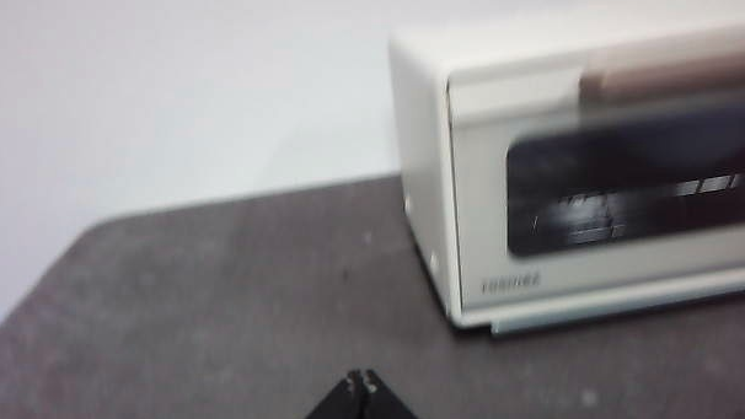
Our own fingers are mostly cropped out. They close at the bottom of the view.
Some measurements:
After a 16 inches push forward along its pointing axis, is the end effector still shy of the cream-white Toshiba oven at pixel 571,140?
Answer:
No.
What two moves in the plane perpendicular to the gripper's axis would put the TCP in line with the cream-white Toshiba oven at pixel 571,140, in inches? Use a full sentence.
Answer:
The lateral and vertical move bringing the gripper in line with the cream-white Toshiba oven at pixel 571,140 is 5.0 inches to the right and 1.2 inches up.
